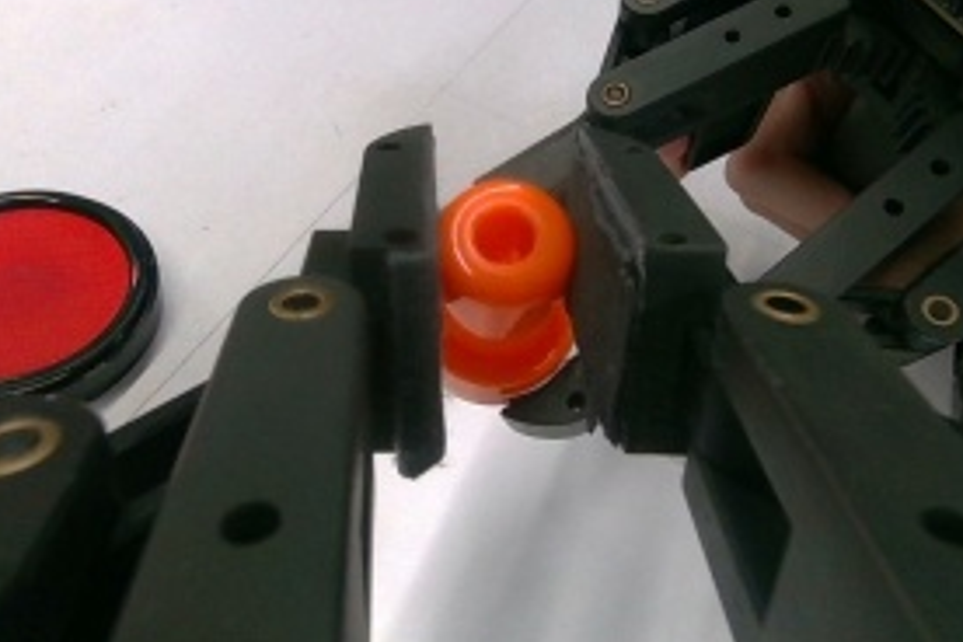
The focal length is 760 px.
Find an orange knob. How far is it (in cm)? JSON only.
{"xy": [504, 225], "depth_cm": 10.5}
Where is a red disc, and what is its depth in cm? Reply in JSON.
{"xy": [12, 291], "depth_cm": 19.1}
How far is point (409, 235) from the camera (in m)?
0.084
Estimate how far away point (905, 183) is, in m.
0.120
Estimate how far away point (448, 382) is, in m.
0.112
